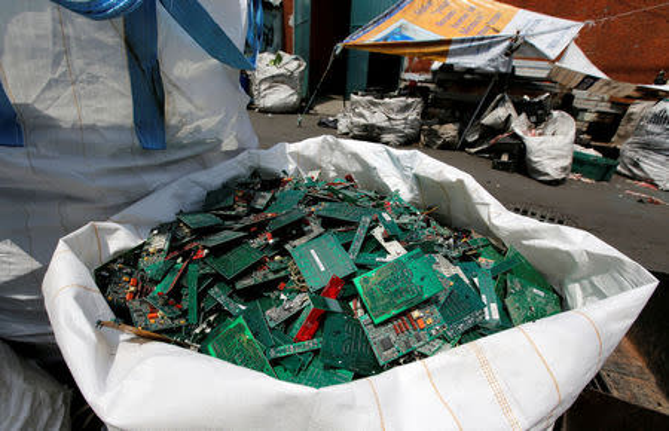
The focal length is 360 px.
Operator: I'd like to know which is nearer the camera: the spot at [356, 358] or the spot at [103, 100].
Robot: The spot at [356, 358]
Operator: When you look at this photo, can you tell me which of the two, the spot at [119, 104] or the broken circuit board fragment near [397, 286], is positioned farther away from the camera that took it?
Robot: The spot at [119, 104]
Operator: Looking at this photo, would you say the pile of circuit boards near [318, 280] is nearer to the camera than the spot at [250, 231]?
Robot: Yes
